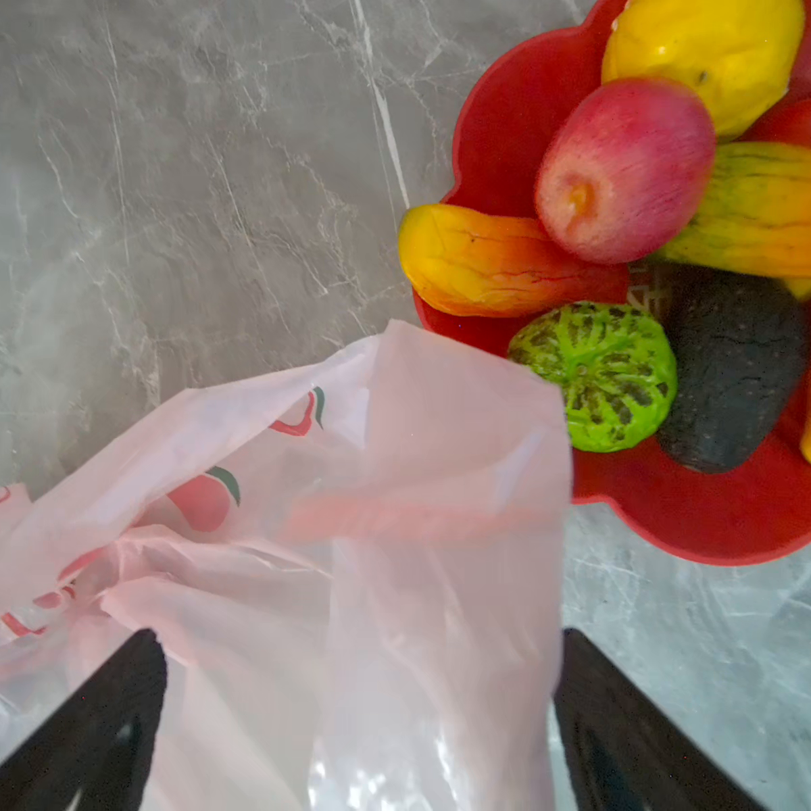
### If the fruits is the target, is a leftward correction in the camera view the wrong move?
yes

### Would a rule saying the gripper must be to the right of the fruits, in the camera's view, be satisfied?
no

